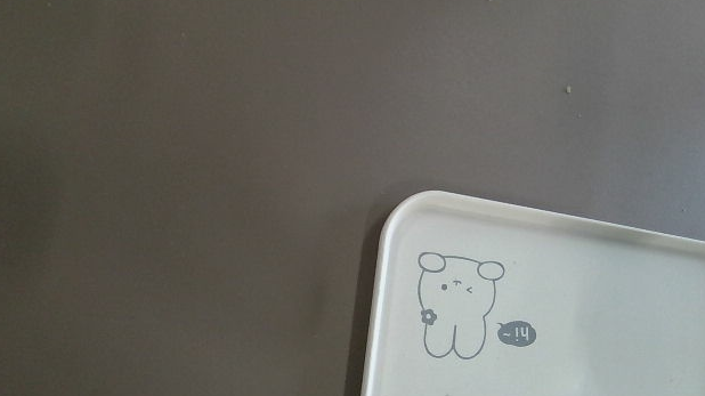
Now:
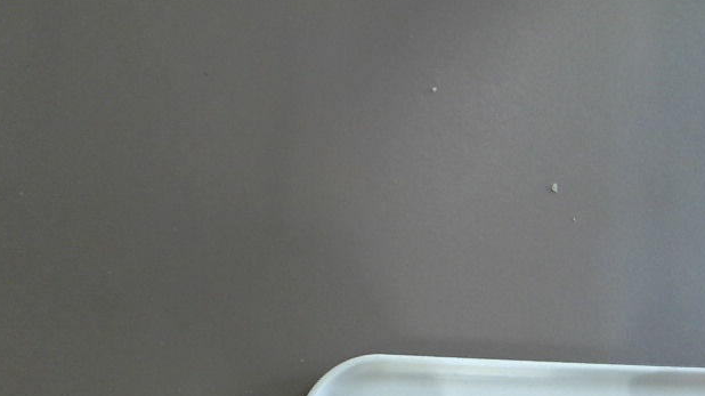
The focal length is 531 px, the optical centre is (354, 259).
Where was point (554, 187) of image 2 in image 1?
[568, 89]
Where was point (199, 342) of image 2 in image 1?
[309, 169]
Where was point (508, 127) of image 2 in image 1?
[540, 38]
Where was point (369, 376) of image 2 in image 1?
[429, 209]
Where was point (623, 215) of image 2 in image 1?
[613, 117]
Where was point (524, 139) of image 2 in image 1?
[550, 49]
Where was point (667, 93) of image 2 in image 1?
[655, 29]
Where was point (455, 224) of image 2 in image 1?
[496, 106]
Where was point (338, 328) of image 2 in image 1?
[408, 172]
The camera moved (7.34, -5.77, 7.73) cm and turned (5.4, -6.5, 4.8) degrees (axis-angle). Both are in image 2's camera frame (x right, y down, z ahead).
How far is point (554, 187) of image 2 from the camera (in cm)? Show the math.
Match in image 1: (568, 89)
Lens distortion: small
Corrected for the turn = (568, 89) rotated by (-5.4, 6.5, -4.8) degrees = (621, 115)
Disparity in y = 115 - 187 = -72 px
Pixels from centre = 115 - 259 = -144 px
Depth = (focal length * move down - pixels from centre * move ahead) / disparity = (531 * (-5.77) - (-144) * 7.73) / (-72) = (-3063.87 - (-1113.12)) / (-72) = -1950.75 / (-72) = 27.1 cm
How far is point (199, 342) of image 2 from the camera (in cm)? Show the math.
Match in image 1: (309, 169)
Lens distortion: small
Corrected for the turn = (309, 169) rotated by (-5.4, 6.5, -4.8) degrees = (364, 222)
Disparity in x = 364 - 199 = 165 px
Pixels from centre = 364 - 354 = 10 px
Depth = (focal length * move right - pixels from centre * move ahead) / disparity = (531 * 7.34 - 10 * 7.73) / 165 = (3897.54 - 77.3) / 165 = 3820.24 / 165 = 23.2 cm
